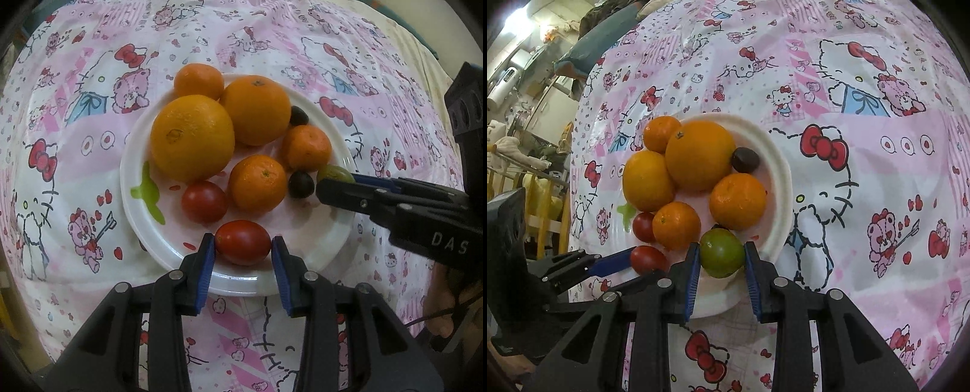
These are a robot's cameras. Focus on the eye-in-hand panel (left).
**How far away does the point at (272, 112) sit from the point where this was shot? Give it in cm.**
13.3

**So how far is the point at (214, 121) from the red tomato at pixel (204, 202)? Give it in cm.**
5.3

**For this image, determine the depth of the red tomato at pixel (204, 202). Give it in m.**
0.123

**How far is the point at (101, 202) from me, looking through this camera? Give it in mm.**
117

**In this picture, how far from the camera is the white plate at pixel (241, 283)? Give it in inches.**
4.4

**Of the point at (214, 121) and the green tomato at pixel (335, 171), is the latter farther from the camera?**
Yes.

